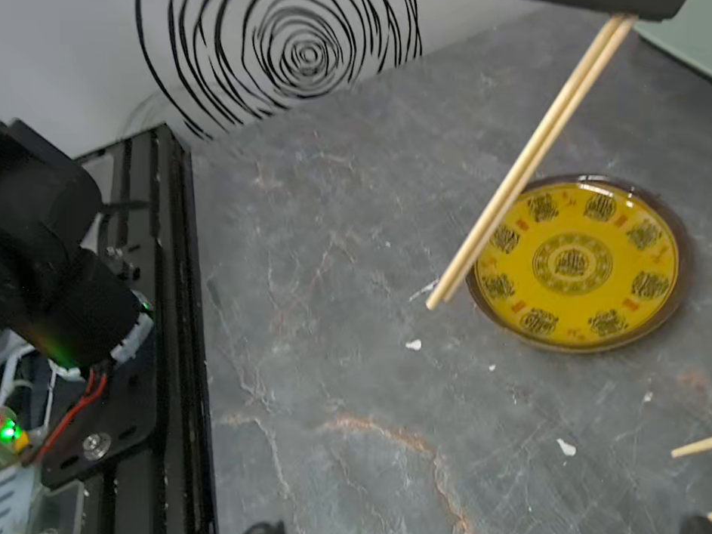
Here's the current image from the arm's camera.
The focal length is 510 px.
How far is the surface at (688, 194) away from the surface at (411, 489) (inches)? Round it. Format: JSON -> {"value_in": 11}
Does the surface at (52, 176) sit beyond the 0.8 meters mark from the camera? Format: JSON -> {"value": false}
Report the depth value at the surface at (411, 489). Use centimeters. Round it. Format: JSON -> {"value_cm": 28}
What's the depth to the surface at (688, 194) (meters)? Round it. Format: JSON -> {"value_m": 0.33}
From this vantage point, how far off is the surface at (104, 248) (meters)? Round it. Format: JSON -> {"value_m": 0.51}
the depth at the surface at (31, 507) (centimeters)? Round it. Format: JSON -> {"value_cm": 36}
